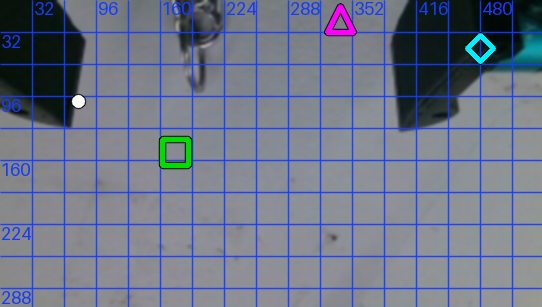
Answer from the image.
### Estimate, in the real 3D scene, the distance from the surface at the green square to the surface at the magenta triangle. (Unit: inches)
Roughly 3.6 in.

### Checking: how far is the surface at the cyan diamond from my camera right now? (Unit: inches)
Roughly 2.5 in.

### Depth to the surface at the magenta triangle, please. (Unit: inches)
Roughly 6.5 in.

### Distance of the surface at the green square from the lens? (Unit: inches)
Roughly 7.4 in.

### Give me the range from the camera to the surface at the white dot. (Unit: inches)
Roughly 6.8 in.

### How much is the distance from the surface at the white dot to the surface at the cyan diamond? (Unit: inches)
Roughly 6.2 in.

